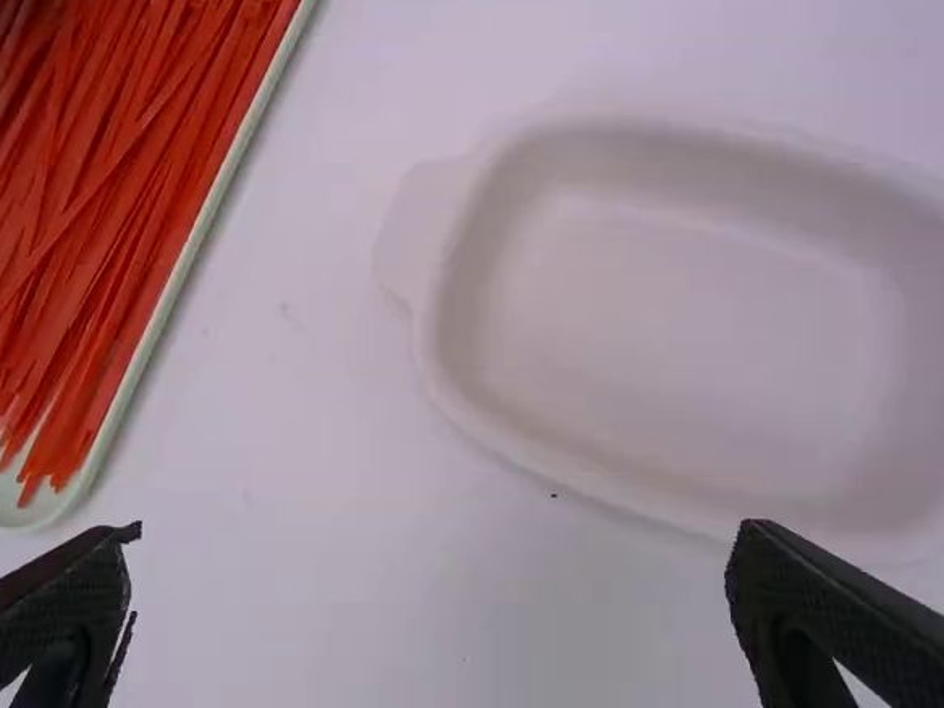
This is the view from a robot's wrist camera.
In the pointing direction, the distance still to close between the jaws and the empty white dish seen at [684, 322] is 161 mm.
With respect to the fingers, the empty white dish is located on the right.
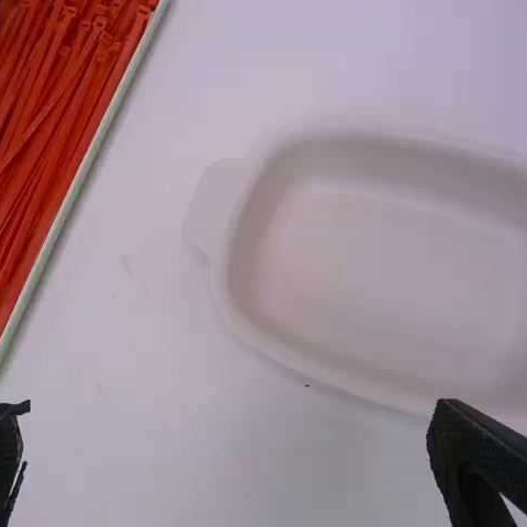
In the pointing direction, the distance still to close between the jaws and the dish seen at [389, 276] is 159 mm.
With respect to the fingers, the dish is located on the right.
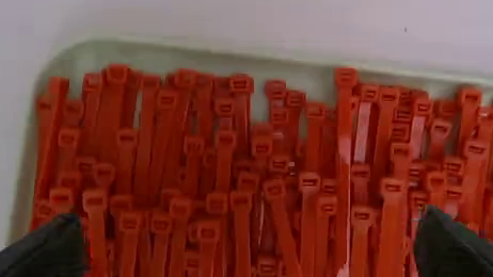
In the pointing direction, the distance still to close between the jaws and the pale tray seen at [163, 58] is 110 mm.
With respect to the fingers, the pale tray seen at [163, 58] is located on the left.
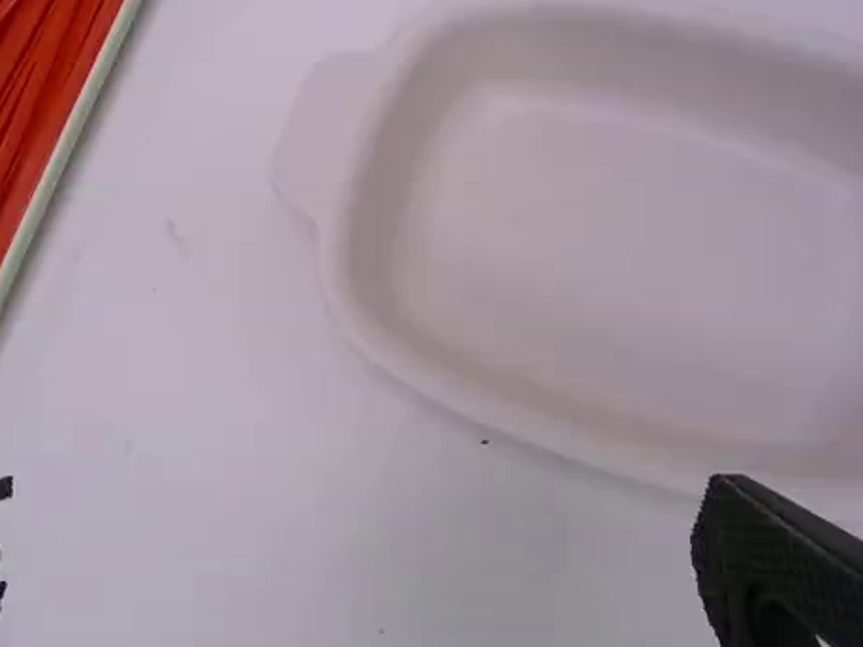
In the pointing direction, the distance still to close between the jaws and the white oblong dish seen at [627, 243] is 162 mm.
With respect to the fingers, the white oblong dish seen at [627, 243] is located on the right.
